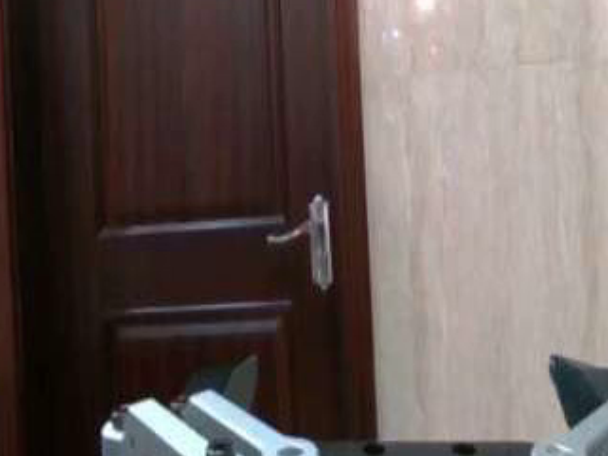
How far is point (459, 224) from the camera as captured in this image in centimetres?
116.9

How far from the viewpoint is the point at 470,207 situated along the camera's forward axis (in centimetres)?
116.3

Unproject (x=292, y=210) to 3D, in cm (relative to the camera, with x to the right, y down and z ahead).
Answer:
(-2.2, -3.0, 134.3)

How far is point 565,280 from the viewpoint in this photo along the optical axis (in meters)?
1.13

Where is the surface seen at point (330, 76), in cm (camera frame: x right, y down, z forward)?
(5.3, -22.6, 120.6)

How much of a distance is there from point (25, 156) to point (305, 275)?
2.128 feet

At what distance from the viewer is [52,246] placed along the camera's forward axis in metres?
1.47

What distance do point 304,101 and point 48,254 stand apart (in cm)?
64.2

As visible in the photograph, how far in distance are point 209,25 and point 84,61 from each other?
0.30 metres

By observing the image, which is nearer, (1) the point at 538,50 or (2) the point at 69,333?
(1) the point at 538,50

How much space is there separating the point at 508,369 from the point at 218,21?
0.82 meters

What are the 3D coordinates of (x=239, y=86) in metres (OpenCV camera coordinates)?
(-0.138, -0.236, 1.362)

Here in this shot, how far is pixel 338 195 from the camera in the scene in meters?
1.20

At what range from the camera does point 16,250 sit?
1390mm

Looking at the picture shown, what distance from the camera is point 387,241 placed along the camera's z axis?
1.20 meters

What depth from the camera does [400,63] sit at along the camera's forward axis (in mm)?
1184

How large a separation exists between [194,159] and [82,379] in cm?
45.2

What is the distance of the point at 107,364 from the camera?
145.3cm

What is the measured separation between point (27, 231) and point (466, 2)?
3.302ft
